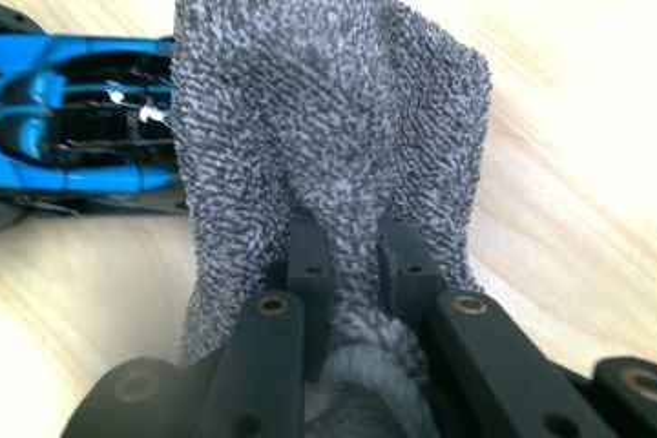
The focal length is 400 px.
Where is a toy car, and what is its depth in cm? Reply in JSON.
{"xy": [50, 134], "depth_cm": 13.1}
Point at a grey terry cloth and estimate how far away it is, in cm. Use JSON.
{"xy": [333, 95], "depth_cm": 9.2}
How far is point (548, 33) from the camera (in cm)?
18.0
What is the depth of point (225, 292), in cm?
9.4
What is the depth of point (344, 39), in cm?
9.4
